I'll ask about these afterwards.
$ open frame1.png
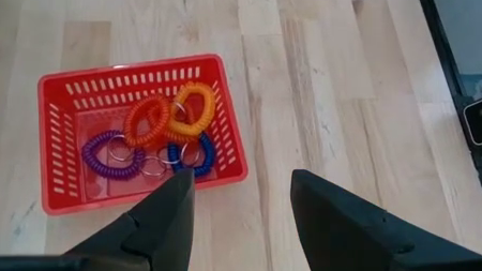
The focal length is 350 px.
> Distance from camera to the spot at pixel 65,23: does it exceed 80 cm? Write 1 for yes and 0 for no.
0
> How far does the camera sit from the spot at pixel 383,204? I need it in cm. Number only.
34.7
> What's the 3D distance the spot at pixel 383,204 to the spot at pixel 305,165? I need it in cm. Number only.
8.2
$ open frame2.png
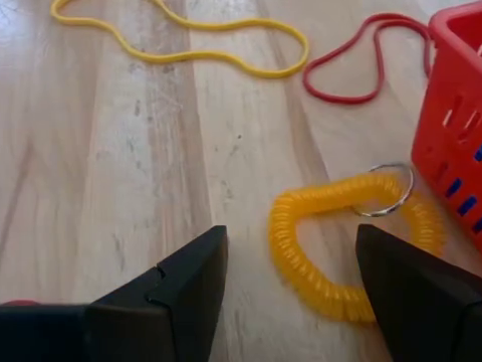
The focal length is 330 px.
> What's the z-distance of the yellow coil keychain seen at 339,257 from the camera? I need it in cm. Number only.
10.2
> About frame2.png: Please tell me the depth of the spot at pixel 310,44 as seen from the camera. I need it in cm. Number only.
15.7
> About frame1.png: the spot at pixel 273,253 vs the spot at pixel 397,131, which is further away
spot at pixel 397,131
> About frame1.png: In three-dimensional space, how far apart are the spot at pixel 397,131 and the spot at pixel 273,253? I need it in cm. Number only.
18.5
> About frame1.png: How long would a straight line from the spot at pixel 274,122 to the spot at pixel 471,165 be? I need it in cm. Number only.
21.2
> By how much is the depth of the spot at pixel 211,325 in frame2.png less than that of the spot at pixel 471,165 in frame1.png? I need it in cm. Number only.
29.3
